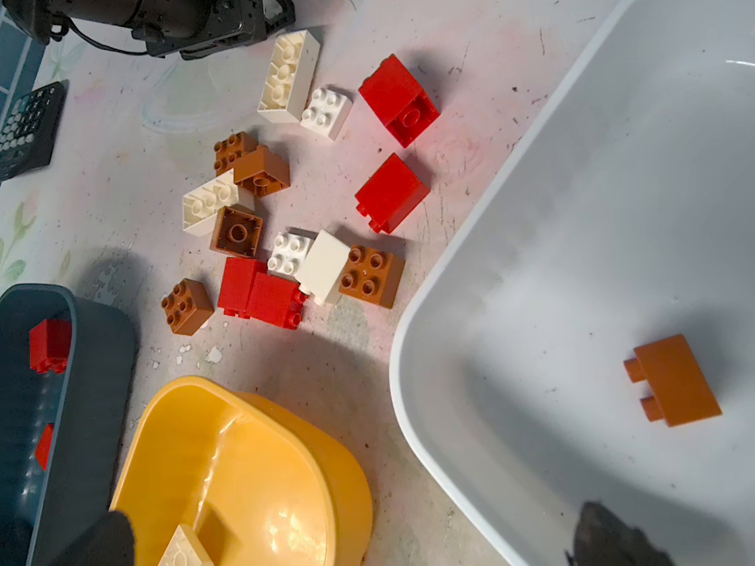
**Question:** To tow the brown brick at column 188, row 306 toward the nearer side edge of the picture, do you pull it left?
**Answer:** yes

**Question:** In a selfie-style mirrored version of this photo, is the brown brick at column 188, row 306 on the right side?
**Answer:** yes

**Question:** Of the right or left border of the picture, which does the white tray at column 737, row 190 sit nearer to?
**Answer:** right

